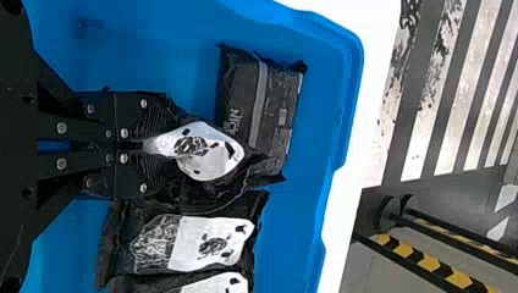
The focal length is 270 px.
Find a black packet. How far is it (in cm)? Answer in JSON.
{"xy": [259, 86], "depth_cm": 21.9}
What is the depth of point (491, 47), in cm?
285.2
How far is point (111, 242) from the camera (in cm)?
19.7
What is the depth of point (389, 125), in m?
1.936
